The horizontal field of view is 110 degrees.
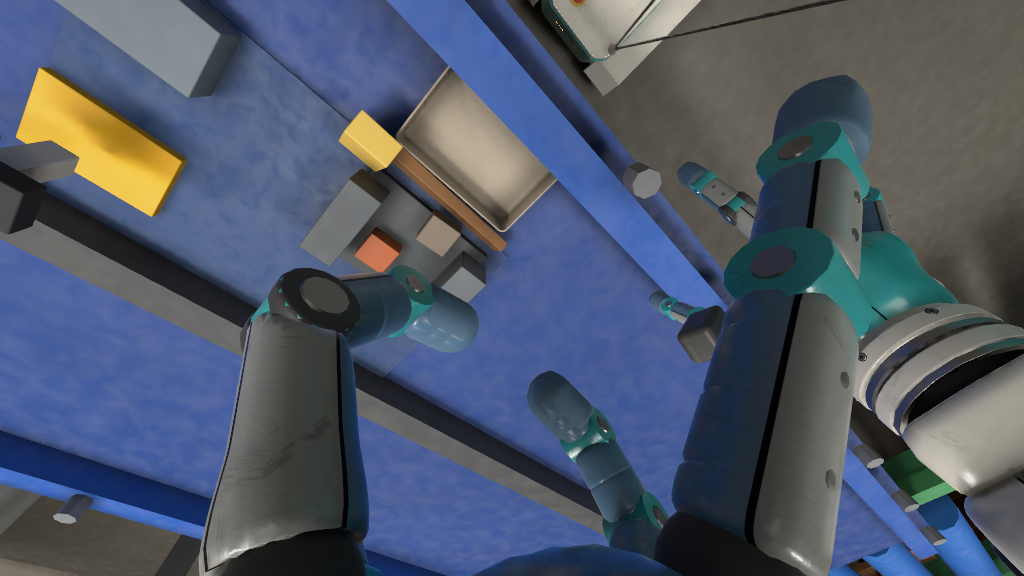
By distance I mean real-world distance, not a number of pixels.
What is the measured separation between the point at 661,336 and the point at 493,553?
933 mm

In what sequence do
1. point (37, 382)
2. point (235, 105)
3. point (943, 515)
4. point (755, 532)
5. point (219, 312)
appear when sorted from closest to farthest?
point (755, 532)
point (235, 105)
point (219, 312)
point (37, 382)
point (943, 515)

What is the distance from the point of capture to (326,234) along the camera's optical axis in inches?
19.93

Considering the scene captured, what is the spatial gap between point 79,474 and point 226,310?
2.040 feet

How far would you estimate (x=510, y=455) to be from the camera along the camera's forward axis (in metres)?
0.876

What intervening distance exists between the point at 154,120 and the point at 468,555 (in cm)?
131.5

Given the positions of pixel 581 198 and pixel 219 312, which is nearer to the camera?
pixel 581 198

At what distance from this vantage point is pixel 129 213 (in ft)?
1.783

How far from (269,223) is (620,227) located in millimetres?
543

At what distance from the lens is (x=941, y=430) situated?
132 millimetres

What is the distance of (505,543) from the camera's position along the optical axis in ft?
3.741

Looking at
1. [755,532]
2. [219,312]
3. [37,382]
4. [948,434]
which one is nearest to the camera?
[755,532]

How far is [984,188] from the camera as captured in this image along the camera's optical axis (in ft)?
5.179

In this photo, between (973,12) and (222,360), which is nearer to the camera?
(222,360)

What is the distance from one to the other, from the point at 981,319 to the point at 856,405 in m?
3.000

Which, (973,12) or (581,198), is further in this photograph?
(973,12)

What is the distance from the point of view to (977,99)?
1385 mm

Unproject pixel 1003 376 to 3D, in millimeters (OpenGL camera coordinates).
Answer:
(169, -31, -126)

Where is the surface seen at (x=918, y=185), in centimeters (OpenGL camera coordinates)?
(172.7, 43.6, -154.8)

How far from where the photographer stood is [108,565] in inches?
101.59

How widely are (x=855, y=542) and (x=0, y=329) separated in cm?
240.3

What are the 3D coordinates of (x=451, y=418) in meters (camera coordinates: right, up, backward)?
(-0.135, -0.291, -0.813)

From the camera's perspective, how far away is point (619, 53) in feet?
3.639
